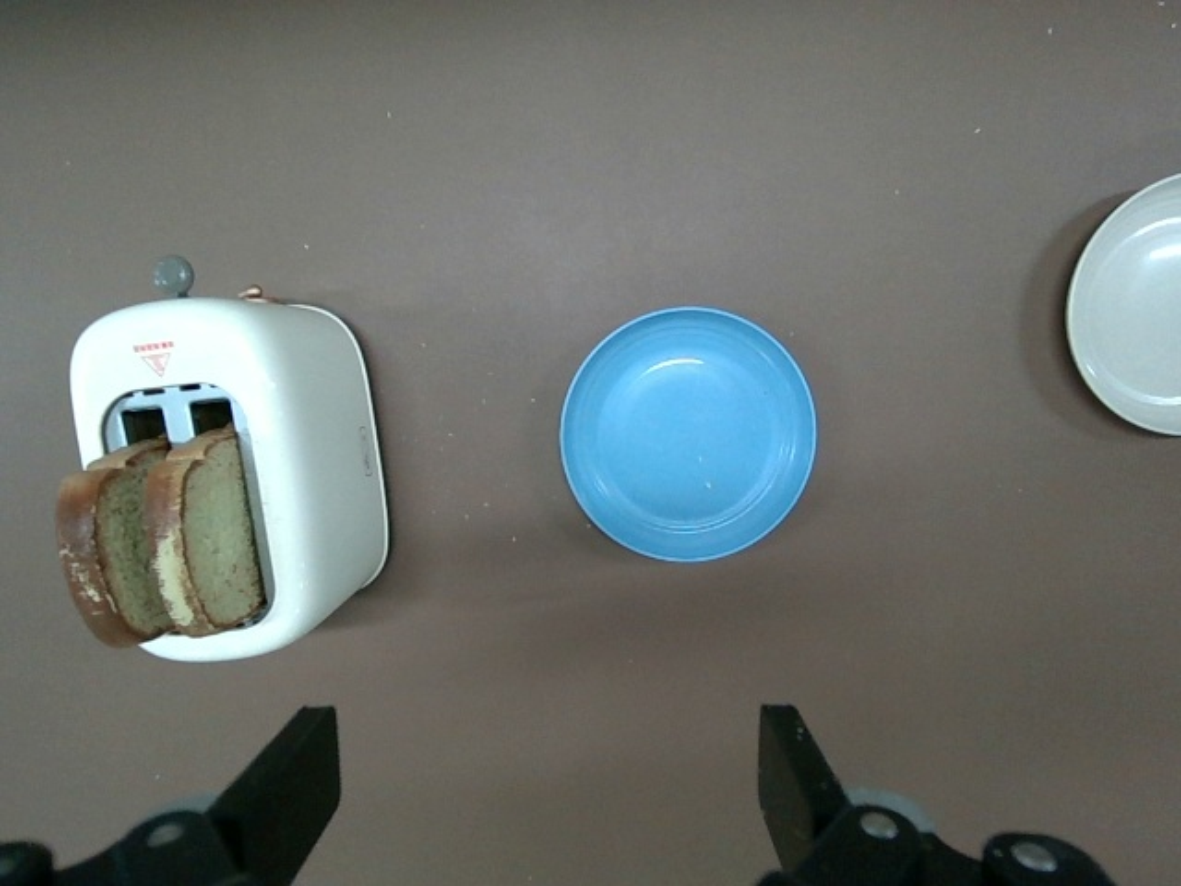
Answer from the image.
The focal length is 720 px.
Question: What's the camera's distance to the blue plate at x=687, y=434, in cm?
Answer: About 57.0 cm.

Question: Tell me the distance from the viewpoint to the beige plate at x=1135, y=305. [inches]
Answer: Around 21.5 in.

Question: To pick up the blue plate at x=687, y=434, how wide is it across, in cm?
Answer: 20.0 cm wide.

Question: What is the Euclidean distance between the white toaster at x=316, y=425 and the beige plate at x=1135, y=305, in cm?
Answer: Close to 60.9 cm.

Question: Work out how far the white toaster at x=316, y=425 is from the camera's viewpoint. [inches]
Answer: 18.1 in.

